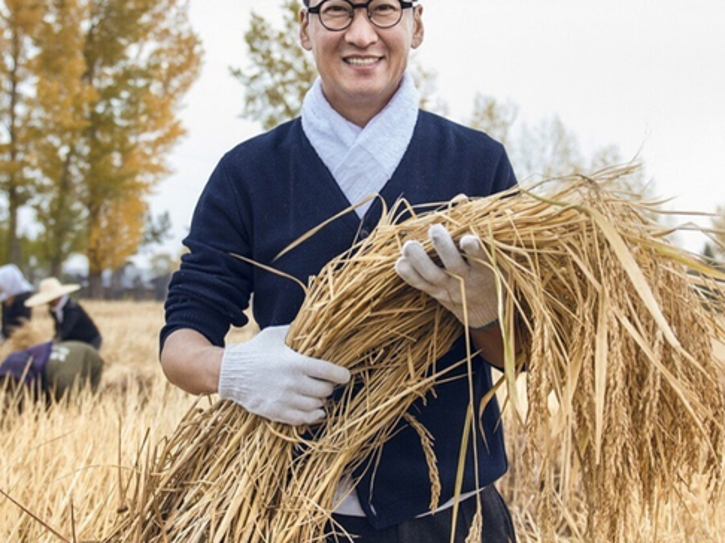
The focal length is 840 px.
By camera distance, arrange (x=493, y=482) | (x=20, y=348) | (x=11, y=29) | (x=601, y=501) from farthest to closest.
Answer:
(x=11, y=29) > (x=20, y=348) > (x=493, y=482) > (x=601, y=501)

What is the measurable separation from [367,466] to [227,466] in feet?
0.85

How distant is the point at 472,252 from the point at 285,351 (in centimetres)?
39

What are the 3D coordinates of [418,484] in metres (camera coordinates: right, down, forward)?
(0.11, 0.40, 1.59)

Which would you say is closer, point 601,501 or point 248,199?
point 601,501

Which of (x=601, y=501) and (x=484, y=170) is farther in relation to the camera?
(x=484, y=170)

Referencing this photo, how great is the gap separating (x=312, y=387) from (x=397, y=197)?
0.44m

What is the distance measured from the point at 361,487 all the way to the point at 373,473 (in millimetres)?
58

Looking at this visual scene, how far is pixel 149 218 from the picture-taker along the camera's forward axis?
30470 mm

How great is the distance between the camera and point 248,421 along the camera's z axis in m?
1.57

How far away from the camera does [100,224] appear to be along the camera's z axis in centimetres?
1764

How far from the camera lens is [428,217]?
4.64 feet

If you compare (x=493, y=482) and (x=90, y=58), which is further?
(x=90, y=58)

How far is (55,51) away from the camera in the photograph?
15468 mm

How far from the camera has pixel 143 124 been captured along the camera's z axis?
650 inches

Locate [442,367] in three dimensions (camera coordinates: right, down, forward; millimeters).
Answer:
(158, 190, 1664)

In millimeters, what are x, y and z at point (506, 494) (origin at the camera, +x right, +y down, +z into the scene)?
(631, 976, 3689)

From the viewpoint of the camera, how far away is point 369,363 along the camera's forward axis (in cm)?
155

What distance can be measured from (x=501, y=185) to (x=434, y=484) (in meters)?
0.67

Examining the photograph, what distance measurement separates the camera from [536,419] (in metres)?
1.22

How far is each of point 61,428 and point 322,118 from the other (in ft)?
7.32

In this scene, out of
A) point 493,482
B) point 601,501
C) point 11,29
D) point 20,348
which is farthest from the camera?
point 11,29

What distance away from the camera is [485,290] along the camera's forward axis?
1.39 m
